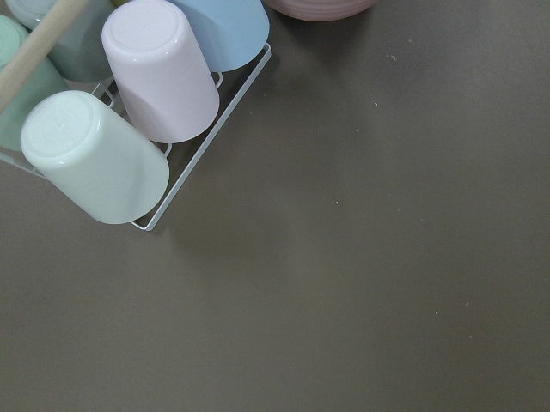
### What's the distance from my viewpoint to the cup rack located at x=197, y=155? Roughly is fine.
It's about 40 centimetres away.

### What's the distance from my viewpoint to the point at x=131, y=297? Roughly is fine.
It's about 38 centimetres away.

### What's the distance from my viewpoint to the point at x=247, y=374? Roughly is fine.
It's about 37 centimetres away.

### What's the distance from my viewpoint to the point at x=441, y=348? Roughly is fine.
It's about 37 centimetres away.

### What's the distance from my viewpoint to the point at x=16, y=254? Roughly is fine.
It's about 39 centimetres away.

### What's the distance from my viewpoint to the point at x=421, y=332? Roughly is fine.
It's about 37 centimetres away.

